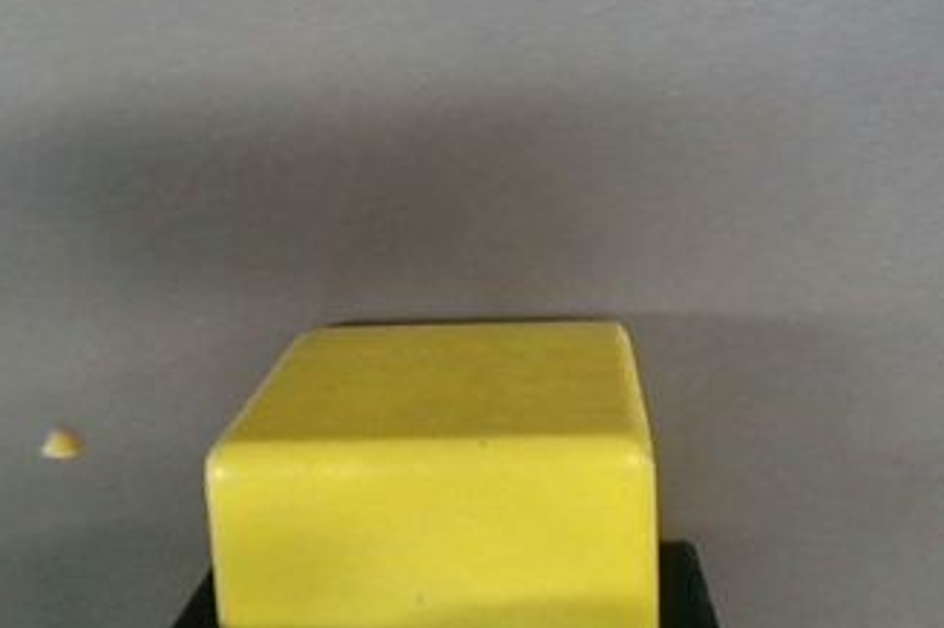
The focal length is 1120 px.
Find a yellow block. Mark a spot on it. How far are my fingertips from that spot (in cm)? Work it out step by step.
Where the fingertips would meet: at (457, 597), depth: about 16.4 cm
Yellow block: at (430, 491), depth: about 11.9 cm
Forward = object depth - fingertip depth = 11.9 - 16.4 = -4.5 cm
Right of the fingertips: about 0.0 cm
Down from the fingertips: about -2.8 cm
Total distance = sqrt(forward^2 + right^2 + down^2) = sqrt((-4.5)^2 + 0.0^2 + (-2.8)^2) = 5.3 cm
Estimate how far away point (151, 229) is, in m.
0.162
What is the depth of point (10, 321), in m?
0.165
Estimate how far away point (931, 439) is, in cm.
16.4
